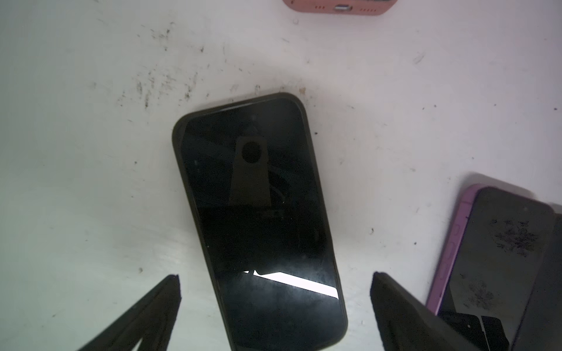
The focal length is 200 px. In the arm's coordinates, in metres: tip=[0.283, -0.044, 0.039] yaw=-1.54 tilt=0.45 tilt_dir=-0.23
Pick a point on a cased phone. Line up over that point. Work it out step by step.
Cased phone: pixel (258, 219)
Spot straight below the gripper: (273, 261)
Offset right in the image: about -0.009 m
Offset up in the image: about 0.025 m
Image right, in the arm's axes = (cos(yaw), sin(yaw)) = (cos(-1.54), sin(-1.54)) = (0.031, -1.000)
Image up, in the arm's axes = (-sin(yaw), cos(yaw)) = (1.000, 0.031)
Move = offset right * image right + offset up * image up = -0.009 * (0.031, -1.000) + 0.025 * (1.000, 0.031) = (0.025, 0.010) m
Goal = tip + move = (0.283, -0.044) + (0.025, 0.010) = (0.308, -0.034) m
Distance to move = sqrt(0.025^2 + 0.010^2) = 0.027 m
Lined up to begin with (within 0.02 m)? 0.027 >= 0.02, so no
